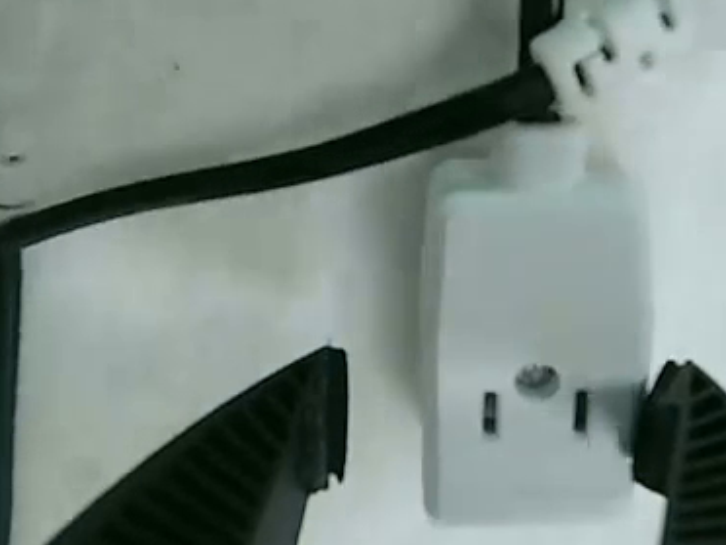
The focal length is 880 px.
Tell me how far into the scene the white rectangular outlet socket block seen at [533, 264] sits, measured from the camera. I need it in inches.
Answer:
I'd estimate 4.7 in.
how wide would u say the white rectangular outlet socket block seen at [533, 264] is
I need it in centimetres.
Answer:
Roughly 3.1 cm.
